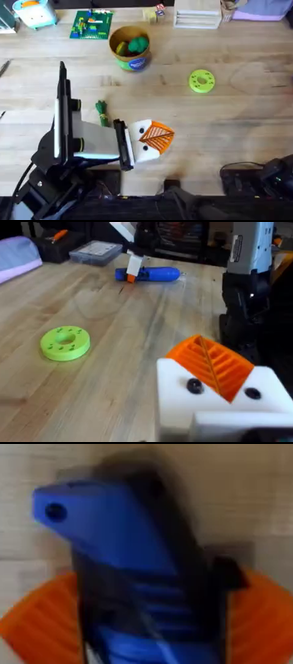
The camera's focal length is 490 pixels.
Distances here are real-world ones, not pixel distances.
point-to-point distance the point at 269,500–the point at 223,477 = 0.021 m
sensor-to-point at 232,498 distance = 0.192 m
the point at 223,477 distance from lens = 0.189 m
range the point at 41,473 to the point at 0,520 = 0.025 m
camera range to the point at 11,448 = 0.179 m
